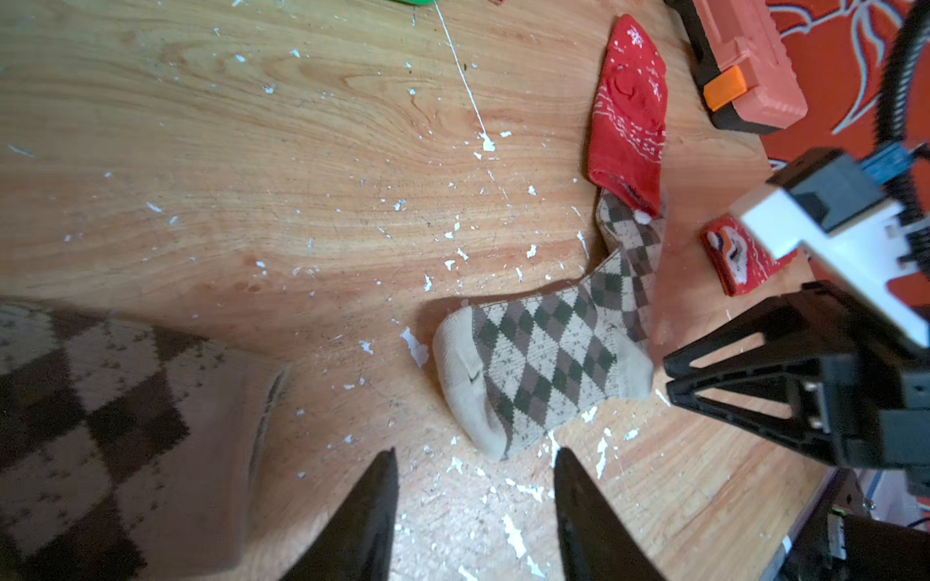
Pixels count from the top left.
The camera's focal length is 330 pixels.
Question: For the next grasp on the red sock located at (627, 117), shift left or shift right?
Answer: right

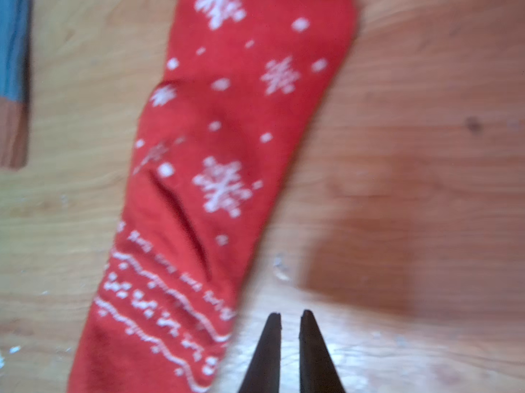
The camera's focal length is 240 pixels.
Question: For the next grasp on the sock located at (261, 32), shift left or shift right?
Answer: left

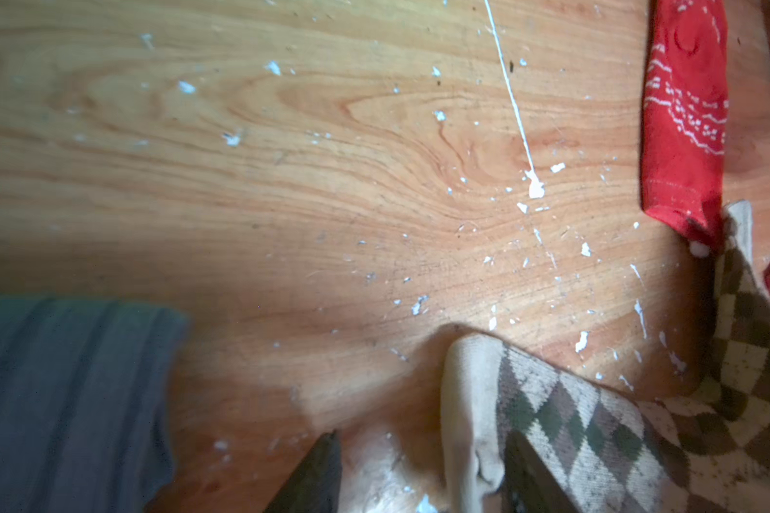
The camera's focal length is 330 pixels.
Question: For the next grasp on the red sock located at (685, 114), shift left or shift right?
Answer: right

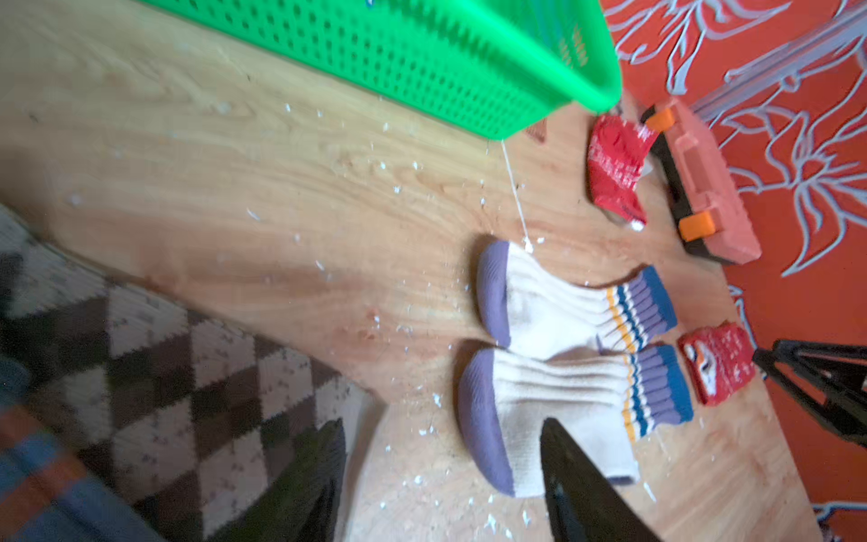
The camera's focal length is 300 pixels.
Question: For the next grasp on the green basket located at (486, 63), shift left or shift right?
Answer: right

